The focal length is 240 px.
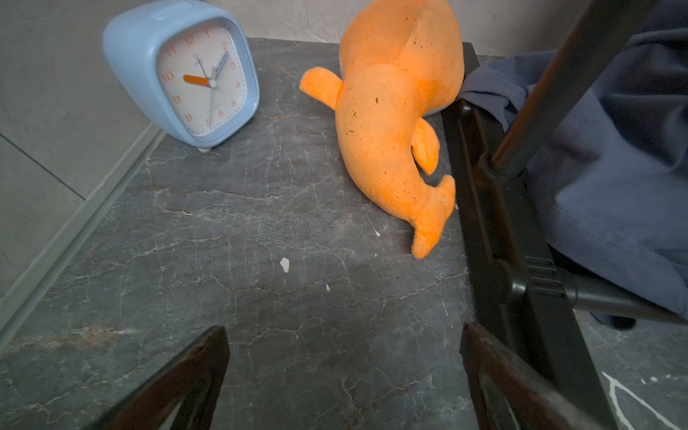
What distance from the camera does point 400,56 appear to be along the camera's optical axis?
0.598 ft

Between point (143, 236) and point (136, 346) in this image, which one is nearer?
point (136, 346)

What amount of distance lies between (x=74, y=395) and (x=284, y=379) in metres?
0.108

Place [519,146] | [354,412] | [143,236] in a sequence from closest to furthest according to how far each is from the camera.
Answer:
[354,412], [519,146], [143,236]

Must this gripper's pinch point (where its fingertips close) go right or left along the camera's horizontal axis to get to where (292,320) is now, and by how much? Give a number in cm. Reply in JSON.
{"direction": "left", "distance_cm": 3.1}

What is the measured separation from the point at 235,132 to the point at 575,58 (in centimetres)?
25.2

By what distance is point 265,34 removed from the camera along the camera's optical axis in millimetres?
384

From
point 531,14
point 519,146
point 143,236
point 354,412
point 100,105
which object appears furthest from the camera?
point 531,14

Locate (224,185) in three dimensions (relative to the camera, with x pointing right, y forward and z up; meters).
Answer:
(-0.101, 0.205, 0.016)

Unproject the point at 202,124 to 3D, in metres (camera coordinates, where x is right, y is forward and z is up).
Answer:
(-0.125, 0.215, 0.068)

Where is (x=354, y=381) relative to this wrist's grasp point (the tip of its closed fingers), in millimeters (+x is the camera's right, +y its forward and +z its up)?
(6, 36, -39)

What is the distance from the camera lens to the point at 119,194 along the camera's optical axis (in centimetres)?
19.8

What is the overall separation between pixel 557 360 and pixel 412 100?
0.540 ft

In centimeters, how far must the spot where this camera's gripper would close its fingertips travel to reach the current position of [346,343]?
5.3

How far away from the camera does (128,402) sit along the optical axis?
6.2cm

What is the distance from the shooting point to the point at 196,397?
8.1 centimetres

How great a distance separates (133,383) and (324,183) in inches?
6.45

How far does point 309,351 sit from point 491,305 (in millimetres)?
107

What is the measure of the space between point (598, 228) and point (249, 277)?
0.208 metres

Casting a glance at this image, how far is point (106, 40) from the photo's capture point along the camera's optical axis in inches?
6.86

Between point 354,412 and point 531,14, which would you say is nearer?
point 354,412

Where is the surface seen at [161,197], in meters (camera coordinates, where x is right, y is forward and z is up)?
(-0.148, 0.196, 0.006)

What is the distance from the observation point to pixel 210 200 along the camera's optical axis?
0.644 ft

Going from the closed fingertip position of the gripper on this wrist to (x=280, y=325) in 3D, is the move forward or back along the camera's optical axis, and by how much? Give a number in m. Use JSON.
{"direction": "forward", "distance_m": 0.051}

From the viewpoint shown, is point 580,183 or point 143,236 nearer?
point 580,183

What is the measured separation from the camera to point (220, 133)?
0.223 meters

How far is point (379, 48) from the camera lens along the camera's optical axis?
0.618 ft
